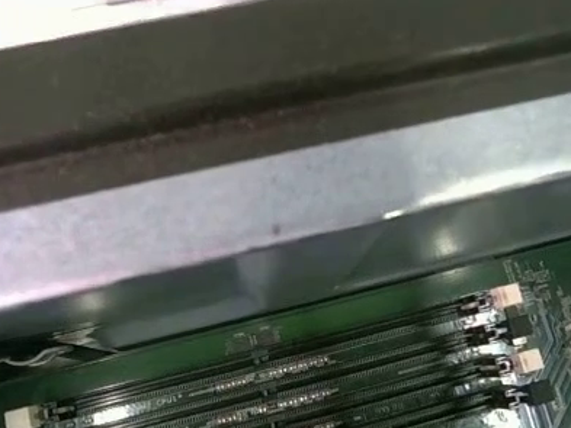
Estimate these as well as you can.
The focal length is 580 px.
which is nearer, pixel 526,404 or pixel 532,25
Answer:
pixel 532,25
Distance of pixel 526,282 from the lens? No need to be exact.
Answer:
about 0.20 metres
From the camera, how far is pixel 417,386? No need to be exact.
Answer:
about 0.18 metres
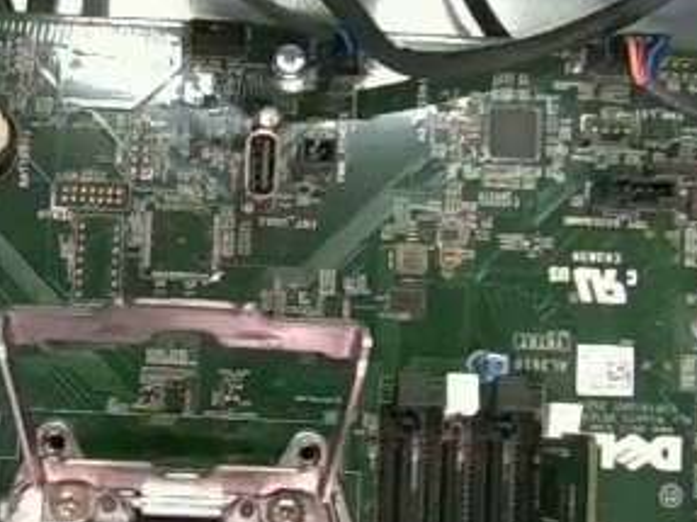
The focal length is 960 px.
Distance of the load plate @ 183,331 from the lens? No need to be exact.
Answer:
about 0.21 metres
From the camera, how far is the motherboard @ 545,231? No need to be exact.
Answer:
about 0.23 metres
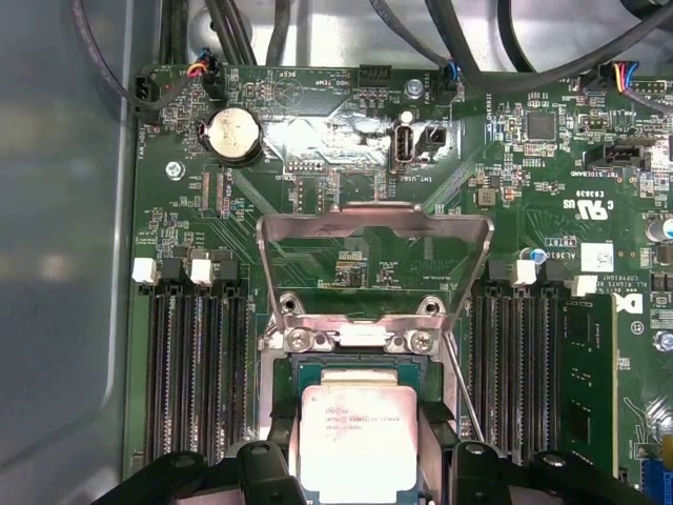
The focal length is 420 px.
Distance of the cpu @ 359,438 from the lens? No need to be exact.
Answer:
about 0.15 metres
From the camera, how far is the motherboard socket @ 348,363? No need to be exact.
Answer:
about 0.16 metres
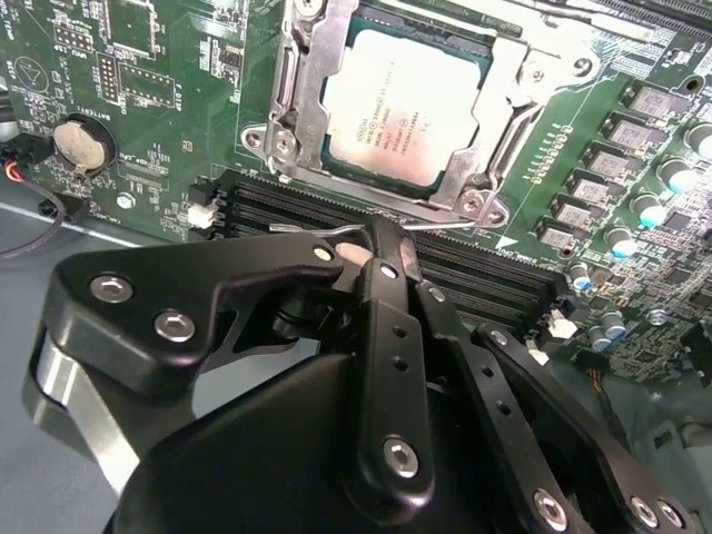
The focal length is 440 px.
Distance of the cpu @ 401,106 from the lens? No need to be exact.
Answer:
about 0.14 metres
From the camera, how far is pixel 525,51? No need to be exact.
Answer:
about 0.13 metres
